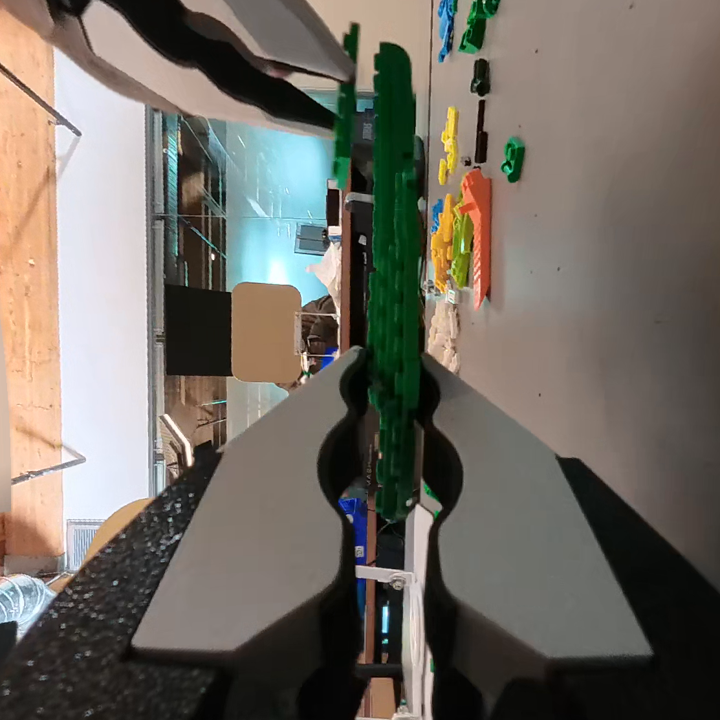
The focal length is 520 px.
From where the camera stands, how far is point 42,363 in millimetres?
3984

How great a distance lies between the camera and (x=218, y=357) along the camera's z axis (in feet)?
5.850

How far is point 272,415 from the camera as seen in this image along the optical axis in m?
0.106

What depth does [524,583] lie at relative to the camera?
0.223ft

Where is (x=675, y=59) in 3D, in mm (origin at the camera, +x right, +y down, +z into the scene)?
(66, -61, 111)

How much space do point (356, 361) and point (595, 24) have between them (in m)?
0.120

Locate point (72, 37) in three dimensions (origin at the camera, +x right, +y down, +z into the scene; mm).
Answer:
(-105, -117, 211)

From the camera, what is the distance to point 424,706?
422mm

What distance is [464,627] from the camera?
65 mm

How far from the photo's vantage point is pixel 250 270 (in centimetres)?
425.5

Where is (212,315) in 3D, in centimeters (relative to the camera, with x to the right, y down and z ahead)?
(-47.6, -13.2, 177.8)

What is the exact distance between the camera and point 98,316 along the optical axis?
4.069 m

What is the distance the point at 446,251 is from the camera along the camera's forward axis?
1.288 feet

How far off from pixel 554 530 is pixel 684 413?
0.044 meters
